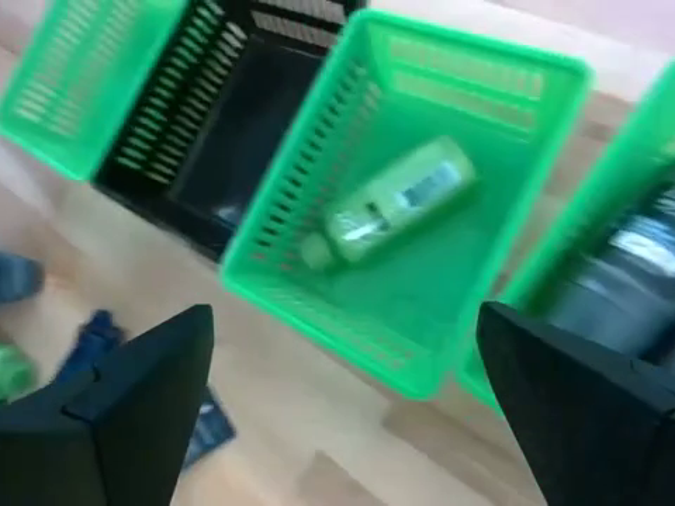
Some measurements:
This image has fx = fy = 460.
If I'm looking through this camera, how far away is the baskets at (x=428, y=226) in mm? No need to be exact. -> 241
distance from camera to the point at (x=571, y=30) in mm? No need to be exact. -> 248
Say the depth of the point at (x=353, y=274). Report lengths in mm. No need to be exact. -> 255
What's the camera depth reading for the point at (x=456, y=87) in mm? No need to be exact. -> 236
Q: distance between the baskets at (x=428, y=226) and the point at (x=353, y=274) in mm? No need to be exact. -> 48
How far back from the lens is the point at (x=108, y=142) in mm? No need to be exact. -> 260
